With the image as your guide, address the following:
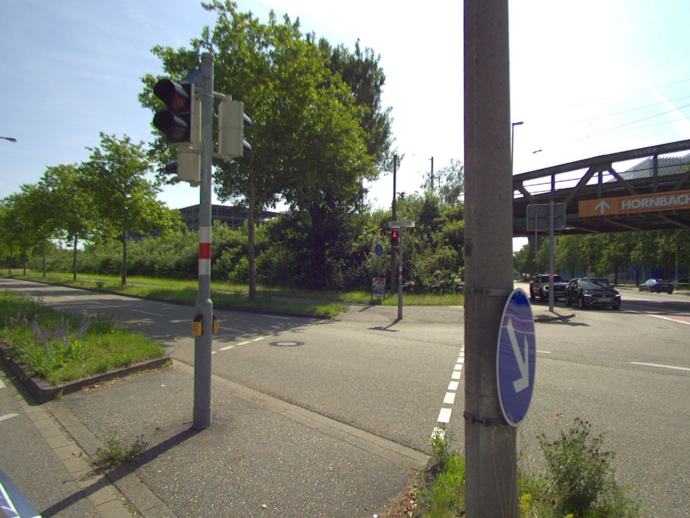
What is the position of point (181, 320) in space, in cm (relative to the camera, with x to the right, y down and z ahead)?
(-539, 196, 1469)

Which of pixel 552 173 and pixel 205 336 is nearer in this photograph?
pixel 205 336

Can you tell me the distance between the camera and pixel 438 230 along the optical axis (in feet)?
105

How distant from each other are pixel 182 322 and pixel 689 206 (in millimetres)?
25991

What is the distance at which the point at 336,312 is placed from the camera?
16855 millimetres

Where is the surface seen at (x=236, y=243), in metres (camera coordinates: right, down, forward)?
(-12.05, -1.61, 49.29)

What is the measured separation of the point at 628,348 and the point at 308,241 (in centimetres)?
2373

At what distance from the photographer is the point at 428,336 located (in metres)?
11.6

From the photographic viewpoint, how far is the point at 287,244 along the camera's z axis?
31869mm

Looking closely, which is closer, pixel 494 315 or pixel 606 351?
pixel 606 351

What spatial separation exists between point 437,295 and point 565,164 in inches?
496

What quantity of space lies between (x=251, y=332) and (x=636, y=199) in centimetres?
2443

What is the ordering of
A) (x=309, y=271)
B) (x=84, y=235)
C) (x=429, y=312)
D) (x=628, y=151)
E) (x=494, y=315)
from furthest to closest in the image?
(x=84, y=235)
(x=309, y=271)
(x=628, y=151)
(x=429, y=312)
(x=494, y=315)

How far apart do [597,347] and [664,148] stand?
2103cm

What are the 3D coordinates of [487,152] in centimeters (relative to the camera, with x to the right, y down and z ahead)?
(63, -45, 194)

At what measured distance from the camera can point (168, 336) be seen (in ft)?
34.1

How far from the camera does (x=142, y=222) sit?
3276 centimetres

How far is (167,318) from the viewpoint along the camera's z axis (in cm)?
1515

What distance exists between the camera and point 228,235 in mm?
53761

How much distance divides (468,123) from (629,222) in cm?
3440

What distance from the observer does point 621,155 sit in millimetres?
26615

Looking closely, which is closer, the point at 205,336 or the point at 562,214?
the point at 205,336

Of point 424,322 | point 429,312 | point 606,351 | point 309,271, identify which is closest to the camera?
point 606,351
